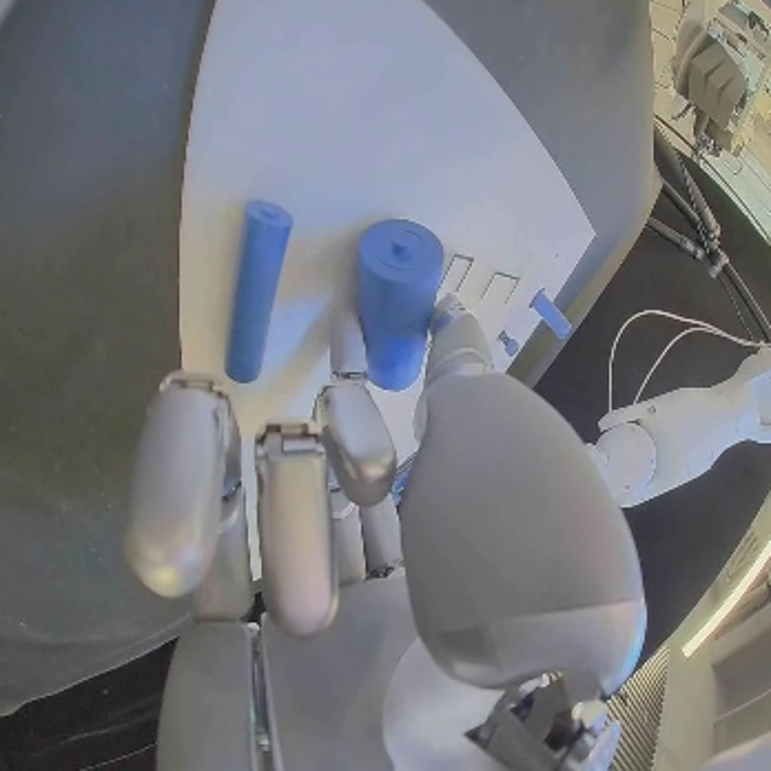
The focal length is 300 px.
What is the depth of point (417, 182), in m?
0.111
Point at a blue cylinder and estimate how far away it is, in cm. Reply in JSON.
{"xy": [264, 242], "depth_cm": 7.3}
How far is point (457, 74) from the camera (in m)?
0.088
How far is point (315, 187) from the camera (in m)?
0.086
